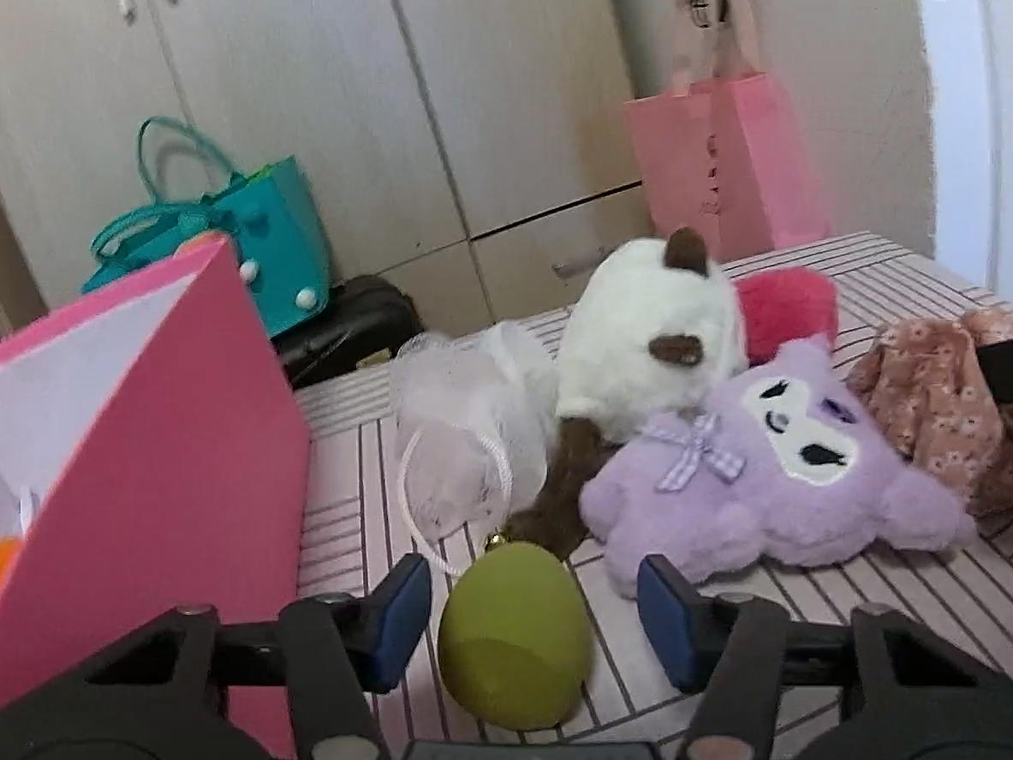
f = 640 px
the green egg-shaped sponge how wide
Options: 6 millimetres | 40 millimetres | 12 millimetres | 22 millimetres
40 millimetres
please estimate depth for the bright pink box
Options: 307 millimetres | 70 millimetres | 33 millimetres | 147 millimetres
147 millimetres
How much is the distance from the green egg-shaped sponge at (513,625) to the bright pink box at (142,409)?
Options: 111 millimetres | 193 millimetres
111 millimetres
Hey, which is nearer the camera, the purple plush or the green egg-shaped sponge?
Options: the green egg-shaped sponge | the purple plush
the green egg-shaped sponge
